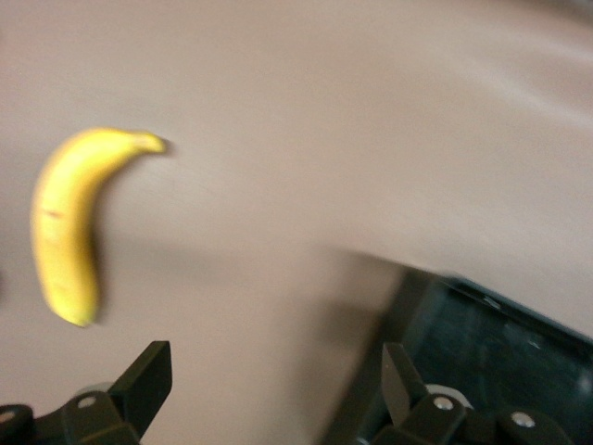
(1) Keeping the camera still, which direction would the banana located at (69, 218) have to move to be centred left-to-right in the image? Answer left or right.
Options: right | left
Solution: right
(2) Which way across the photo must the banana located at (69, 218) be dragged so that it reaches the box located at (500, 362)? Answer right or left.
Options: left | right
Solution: right
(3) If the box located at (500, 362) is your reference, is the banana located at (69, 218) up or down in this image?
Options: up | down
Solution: up
